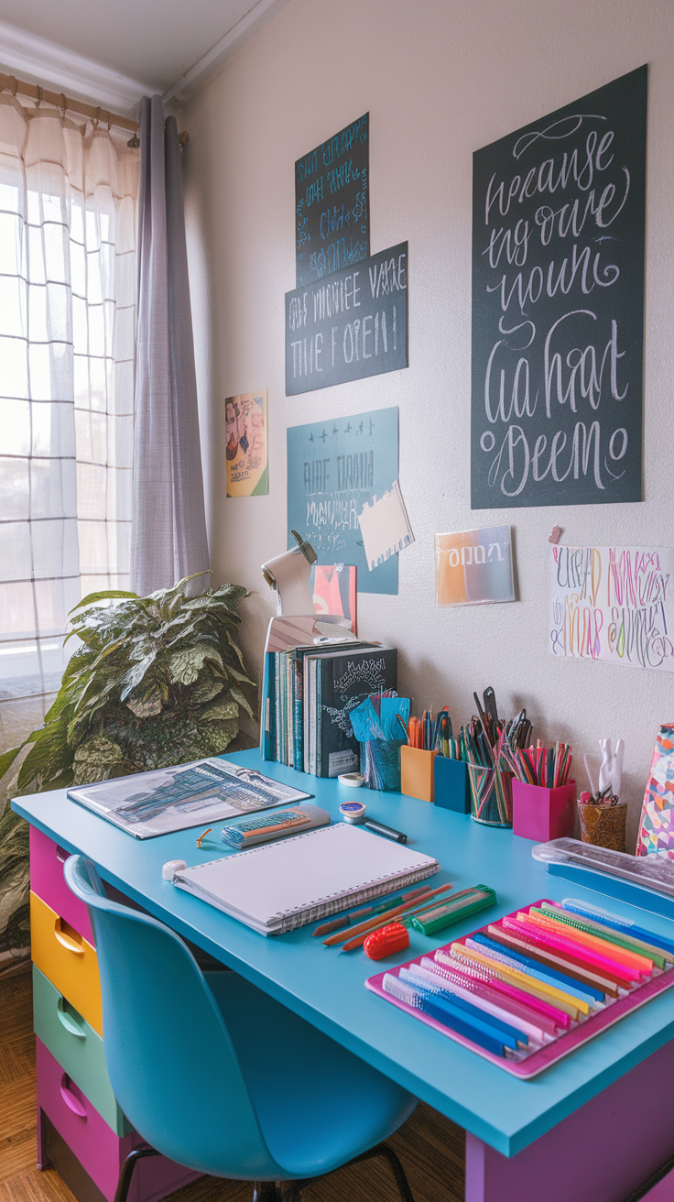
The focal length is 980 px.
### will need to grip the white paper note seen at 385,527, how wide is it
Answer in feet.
Approximately 0.3 ft.

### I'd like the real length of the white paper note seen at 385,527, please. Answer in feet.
Approximately 0.5 ft.

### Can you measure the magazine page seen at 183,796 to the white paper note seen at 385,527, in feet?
Approximately 1.7 ft.

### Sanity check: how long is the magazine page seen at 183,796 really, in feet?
Approximately 1.1 ft.

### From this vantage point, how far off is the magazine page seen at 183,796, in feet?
Approximately 4.5 ft.

